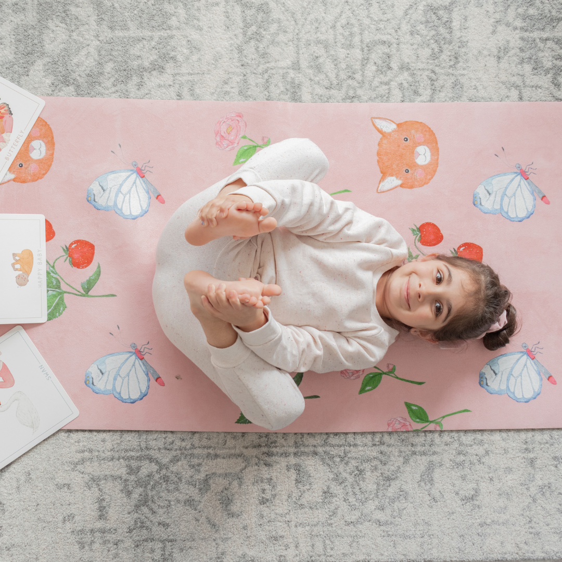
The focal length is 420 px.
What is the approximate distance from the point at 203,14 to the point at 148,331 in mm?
793

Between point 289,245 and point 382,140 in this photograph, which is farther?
point 382,140

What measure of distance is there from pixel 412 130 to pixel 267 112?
0.36 metres

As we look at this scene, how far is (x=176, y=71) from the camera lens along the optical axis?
105 centimetres

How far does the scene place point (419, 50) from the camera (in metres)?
1.08

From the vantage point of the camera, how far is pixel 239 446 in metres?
0.98

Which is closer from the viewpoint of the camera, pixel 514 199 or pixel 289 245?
pixel 289 245

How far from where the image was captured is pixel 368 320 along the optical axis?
0.90 meters

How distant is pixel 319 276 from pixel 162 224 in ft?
1.33

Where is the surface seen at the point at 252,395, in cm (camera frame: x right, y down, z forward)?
(-6, 23, 84)

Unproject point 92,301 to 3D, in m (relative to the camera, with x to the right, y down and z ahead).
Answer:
(-0.44, 0.05, 0.99)

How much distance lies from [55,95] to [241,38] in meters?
0.47

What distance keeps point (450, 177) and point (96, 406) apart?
1.00m

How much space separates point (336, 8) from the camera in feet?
3.53

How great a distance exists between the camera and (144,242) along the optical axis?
1.01 metres

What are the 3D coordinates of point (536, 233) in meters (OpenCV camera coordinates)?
(0.64, -0.12, 1.06)

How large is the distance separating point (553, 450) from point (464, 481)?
0.23 meters

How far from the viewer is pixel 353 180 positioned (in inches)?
41.0

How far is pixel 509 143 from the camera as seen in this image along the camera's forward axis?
107cm

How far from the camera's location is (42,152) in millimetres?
1005
